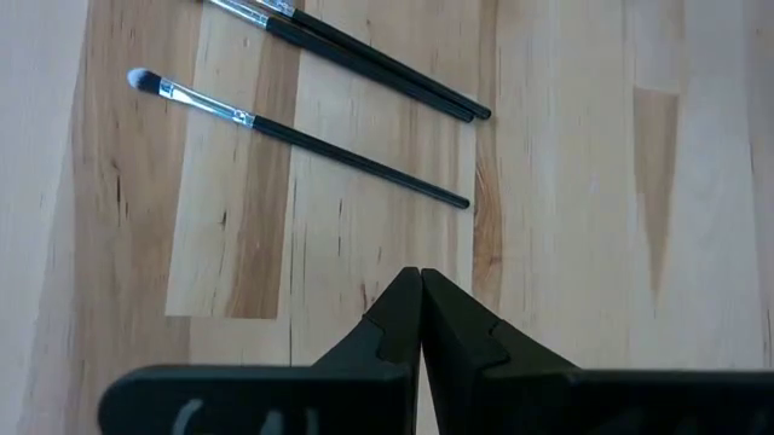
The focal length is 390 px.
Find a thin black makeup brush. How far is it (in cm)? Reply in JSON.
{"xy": [146, 80], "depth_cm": 16.2}
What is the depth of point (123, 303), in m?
0.153
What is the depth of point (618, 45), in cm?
21.9
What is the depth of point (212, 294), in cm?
16.0
